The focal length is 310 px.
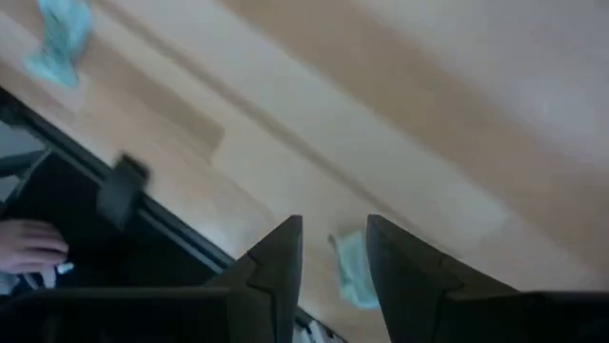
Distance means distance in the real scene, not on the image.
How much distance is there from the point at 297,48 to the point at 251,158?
0.070 m

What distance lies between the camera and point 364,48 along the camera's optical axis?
15.4cm

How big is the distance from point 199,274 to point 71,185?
12.4 cm

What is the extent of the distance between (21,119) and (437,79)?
0.949 ft

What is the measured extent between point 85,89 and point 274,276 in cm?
21.7

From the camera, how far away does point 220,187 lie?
20.6 cm

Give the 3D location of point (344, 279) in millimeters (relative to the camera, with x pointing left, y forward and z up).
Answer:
(-26, 202, -69)

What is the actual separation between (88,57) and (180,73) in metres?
0.069

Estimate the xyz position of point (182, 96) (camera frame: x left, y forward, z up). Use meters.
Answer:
(0.076, 0.191, 0.047)

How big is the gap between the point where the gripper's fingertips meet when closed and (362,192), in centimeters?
7.5

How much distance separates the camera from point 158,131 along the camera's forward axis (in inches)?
8.02

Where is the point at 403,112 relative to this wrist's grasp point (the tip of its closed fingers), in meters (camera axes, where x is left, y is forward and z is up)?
(-0.040, 0.051, 0.050)

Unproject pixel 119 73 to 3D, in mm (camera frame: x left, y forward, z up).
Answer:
(119, 197, 64)

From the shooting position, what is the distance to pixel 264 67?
0.560 feet

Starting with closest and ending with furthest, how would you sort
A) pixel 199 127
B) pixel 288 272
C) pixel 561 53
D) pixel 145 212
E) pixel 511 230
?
1. pixel 288 272
2. pixel 561 53
3. pixel 511 230
4. pixel 199 127
5. pixel 145 212

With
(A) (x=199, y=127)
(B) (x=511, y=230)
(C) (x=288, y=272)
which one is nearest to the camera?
(C) (x=288, y=272)

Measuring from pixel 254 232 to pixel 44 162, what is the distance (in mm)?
181

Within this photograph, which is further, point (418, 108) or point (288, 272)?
point (418, 108)

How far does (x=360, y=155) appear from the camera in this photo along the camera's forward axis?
0.570 ft

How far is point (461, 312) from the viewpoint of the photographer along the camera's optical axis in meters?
0.053

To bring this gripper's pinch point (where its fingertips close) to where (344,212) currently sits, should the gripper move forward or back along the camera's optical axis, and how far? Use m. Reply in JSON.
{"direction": "forward", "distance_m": 0.079}

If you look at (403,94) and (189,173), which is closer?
(403,94)

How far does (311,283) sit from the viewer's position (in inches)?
8.40

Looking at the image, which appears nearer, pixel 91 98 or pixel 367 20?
pixel 367 20

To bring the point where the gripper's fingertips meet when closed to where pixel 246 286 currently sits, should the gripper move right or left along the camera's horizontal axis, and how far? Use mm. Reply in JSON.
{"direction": "left", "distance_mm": 22}

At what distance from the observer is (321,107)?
0.558ft

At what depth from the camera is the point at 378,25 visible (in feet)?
0.489
